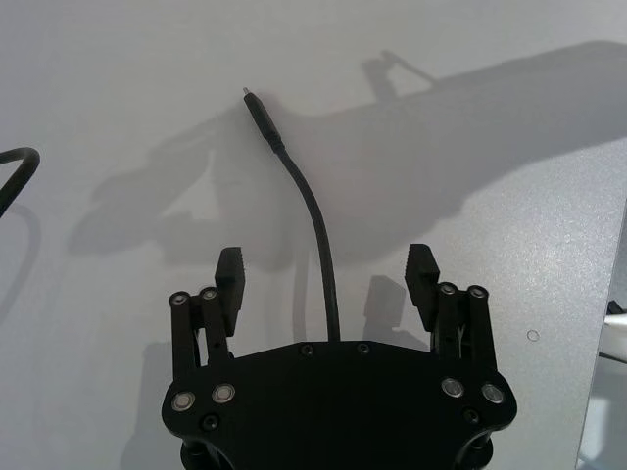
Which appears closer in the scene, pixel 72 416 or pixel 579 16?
pixel 72 416

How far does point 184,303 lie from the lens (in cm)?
15.3

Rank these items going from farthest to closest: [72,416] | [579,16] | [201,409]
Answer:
[579,16]
[72,416]
[201,409]

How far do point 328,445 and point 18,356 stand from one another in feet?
0.618

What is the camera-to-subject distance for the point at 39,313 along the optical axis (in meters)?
0.213

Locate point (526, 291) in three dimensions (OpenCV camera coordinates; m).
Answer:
(0.115, 0.029, 0.206)

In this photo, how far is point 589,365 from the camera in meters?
0.190

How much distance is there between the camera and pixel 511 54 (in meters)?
0.272

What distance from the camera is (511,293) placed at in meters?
0.206

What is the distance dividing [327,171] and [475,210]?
0.297ft

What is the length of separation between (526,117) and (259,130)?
175 mm

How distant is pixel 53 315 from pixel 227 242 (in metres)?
0.104

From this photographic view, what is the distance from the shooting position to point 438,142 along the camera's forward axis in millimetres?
244

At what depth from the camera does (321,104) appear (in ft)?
0.836

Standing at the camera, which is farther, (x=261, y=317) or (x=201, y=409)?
(x=261, y=317)

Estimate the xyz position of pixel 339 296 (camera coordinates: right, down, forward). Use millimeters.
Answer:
(14, 32, 208)

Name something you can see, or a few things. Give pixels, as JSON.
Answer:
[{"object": "cable", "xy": [300, 181]}]

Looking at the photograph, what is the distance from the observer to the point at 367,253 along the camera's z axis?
0.216 m
